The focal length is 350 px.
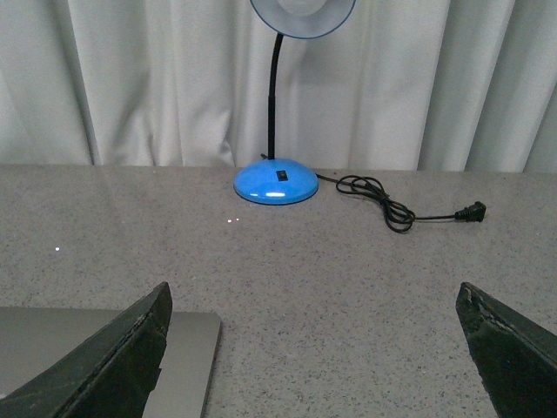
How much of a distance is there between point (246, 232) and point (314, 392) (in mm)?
240

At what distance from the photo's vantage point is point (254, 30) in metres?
0.546

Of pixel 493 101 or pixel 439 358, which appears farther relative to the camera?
pixel 493 101

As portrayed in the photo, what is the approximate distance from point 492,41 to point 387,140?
0.706ft

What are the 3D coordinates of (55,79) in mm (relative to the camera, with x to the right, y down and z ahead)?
(-377, -225, 579)

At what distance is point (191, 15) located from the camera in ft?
1.707

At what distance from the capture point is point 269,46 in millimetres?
552

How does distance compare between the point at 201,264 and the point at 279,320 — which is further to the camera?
the point at 201,264

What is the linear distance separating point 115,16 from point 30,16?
0.410 feet

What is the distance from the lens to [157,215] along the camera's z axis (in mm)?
513

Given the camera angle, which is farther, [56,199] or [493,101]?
[493,101]

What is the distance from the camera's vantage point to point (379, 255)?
0.433 m

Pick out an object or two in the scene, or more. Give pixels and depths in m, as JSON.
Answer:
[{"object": "laptop", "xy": [187, 347], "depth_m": 0.300}]

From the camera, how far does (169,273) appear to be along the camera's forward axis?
40.4 centimetres

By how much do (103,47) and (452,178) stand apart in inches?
25.15

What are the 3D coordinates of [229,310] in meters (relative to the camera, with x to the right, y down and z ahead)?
(-0.050, 0.099, 0.353)

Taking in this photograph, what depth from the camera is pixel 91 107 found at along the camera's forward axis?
0.604 m

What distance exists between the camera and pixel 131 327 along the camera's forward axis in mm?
77
